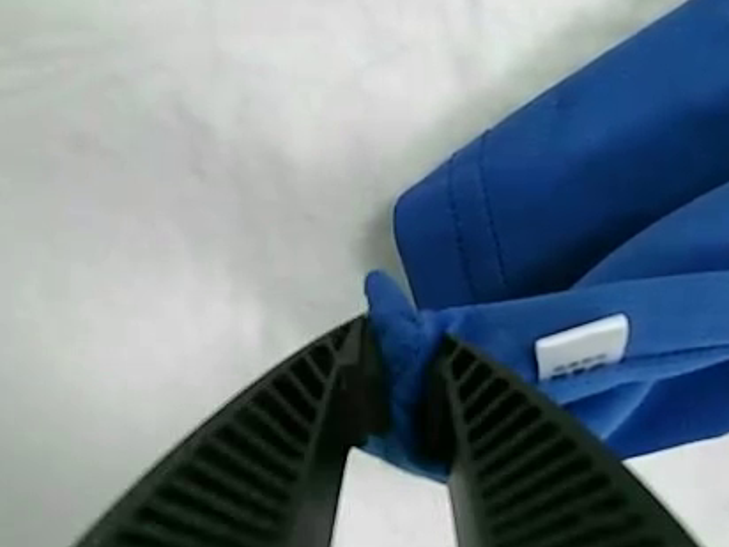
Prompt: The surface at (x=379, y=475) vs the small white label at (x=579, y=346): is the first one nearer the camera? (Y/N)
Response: N

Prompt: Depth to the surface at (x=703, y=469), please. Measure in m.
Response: That's 0.180m.

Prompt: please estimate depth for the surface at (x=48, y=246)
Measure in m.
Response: 0.193m, roughly.

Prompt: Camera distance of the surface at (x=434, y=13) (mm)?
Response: The depth is 165mm.

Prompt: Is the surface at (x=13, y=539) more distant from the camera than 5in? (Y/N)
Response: Y

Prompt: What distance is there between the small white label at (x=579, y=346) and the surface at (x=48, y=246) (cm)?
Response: That's roughly 12.5cm.

